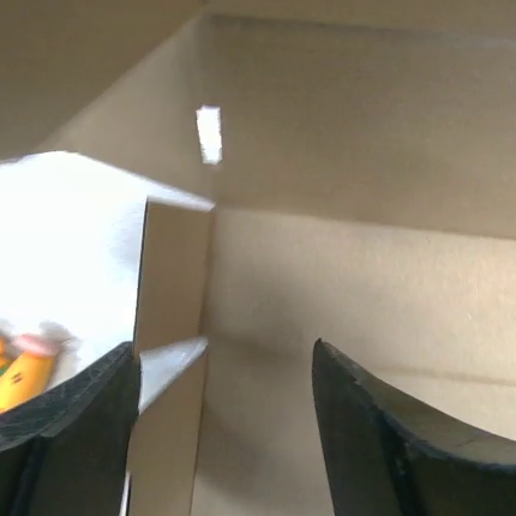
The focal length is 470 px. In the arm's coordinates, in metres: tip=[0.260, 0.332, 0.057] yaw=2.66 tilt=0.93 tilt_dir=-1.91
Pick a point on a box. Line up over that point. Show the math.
Box: pixel (472, 300)
Going straight down, the gripper lands at: (245, 344)
Offset right in the image: about 0.085 m
Offset up in the image: about 0.017 m
Image right, in the arm's axes = (cos(yaw), sin(yaw)) = (cos(2.66), sin(2.66)) = (-0.886, 0.463)
Image up, in the arm's axes = (-sin(yaw), cos(yaw)) = (-0.463, -0.886)
Move = offset right * image right + offset up * image up = 0.085 * (-0.886, 0.463) + 0.017 * (-0.463, -0.886) = (-0.083, 0.024) m
Goal = tip + move = (0.260, 0.332) + (-0.083, 0.024) = (0.177, 0.356) m
Distance to move = sqrt((-0.083)^2 + 0.024^2) = 0.086 m
Lined up to begin with (within 0.02 m)? 0.086 >= 0.02, so no
